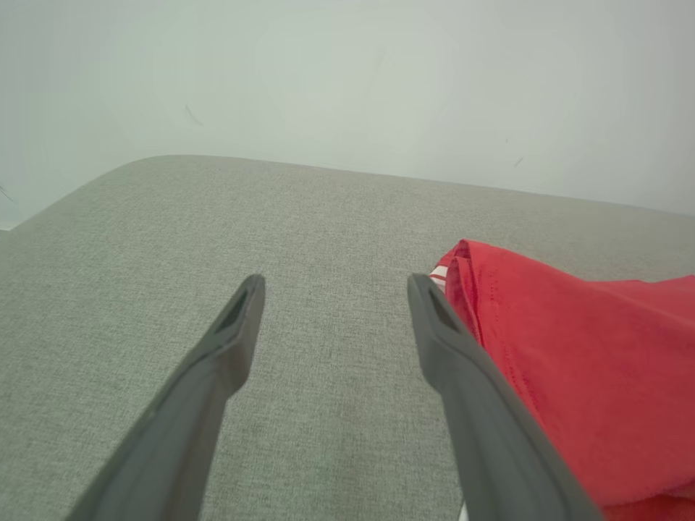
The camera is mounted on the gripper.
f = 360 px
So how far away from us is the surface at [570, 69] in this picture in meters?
0.56 m.
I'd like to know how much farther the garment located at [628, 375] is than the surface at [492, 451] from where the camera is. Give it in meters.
0.12 m.
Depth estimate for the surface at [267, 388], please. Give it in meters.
0.19 m.
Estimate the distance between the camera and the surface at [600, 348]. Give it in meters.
0.19 m.
